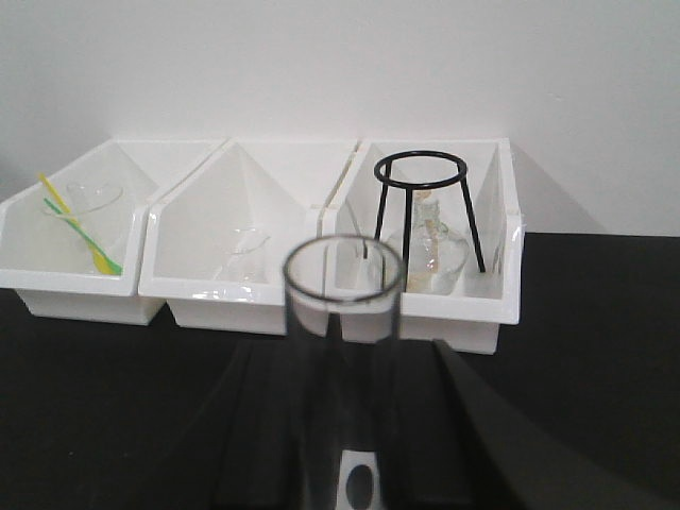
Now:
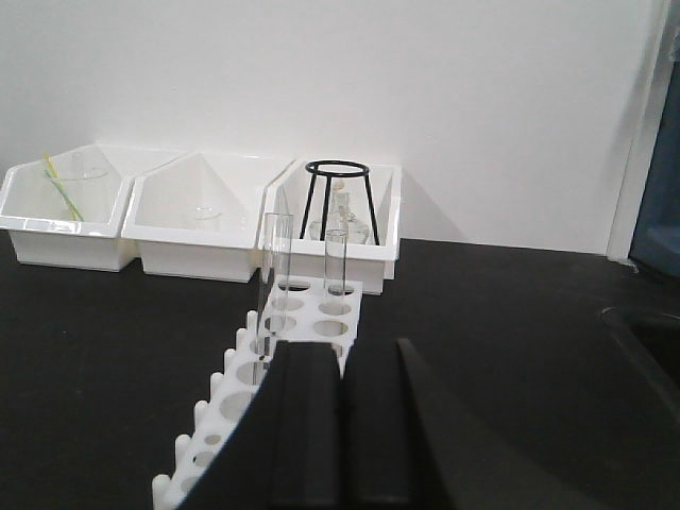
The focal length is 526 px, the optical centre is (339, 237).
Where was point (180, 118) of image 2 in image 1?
[208, 99]
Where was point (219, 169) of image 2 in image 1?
[264, 161]
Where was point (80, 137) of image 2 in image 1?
[96, 133]
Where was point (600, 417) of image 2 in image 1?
out of view
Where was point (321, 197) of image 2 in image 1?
[399, 205]
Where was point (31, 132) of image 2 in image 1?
[41, 131]
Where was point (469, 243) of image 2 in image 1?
[608, 236]
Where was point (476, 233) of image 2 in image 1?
[619, 221]
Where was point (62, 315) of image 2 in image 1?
[71, 418]
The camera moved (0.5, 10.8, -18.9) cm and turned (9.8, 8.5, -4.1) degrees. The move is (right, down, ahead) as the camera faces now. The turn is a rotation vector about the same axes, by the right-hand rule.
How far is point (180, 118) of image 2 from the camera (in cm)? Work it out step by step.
In image 1: (208, 99)
Lens distortion: small
Corrected for the turn = (208, 99) rotated by (-9.8, -8.5, 4.1) degrees = (134, 176)
Parallax in y = 176 - 118 = 58 px
Pixels from centre = 176 - 237 = -61 px
Depth = (focal length * move down - pixels from centre * move ahead) / parallax = (526 * 10.8 - (-61) * (-18.9)) / 58 = (5680.8 - 1152.9) / 58 = 4527.9 / 58 = 78.1 cm
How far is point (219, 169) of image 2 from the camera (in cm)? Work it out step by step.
In image 1: (264, 161)
Lens distortion: small
Corrected for the turn = (264, 161) rotated by (-9.8, -8.5, 4.1) degrees = (186, 242)
Parallax in y = 242 - 169 = 73 px
Pixels from centre = 242 - 237 = 5 px
Depth = (focal length * move down - pixels from centre * move ahead) / parallax = (526 * 10.8 - 5 * (-18.9)) / 73 = (5680.8 - (-94.5)) / 73 = 5775.3 / 73 = 79.1 cm
